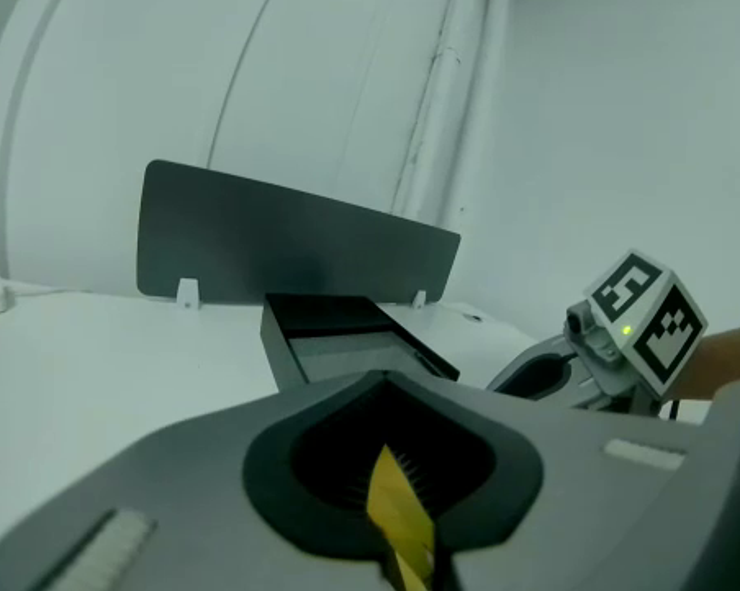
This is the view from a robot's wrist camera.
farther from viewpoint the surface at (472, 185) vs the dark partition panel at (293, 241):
surface at (472, 185)
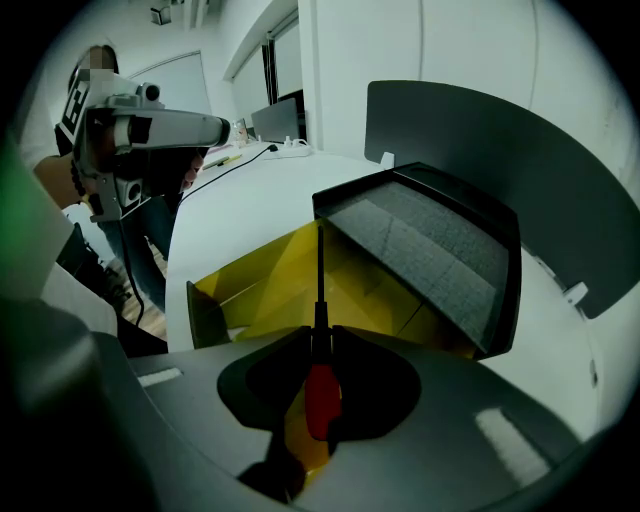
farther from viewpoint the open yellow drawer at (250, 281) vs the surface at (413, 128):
surface at (413, 128)
